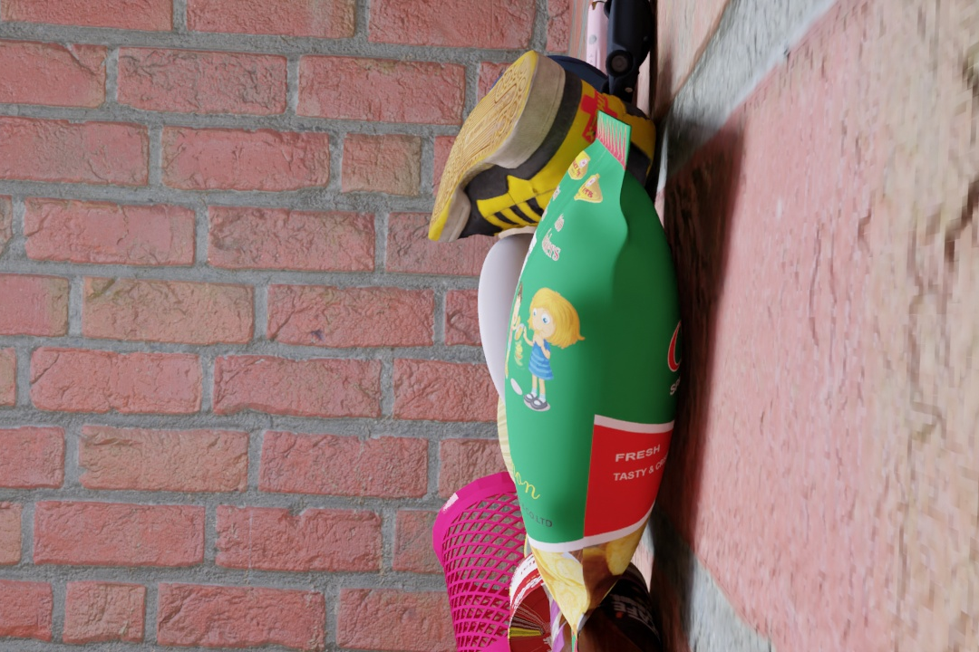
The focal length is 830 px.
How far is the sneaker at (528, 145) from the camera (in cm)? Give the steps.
Edges: (444, 165), (654, 165)
True span across the line of sight ~ 15.5 cm
Apparent span = 654 - 444 = 210 px
Distance from the camera = focal length * true span / apparent span = 830 * 15.5 / 210 = 61.3 cm
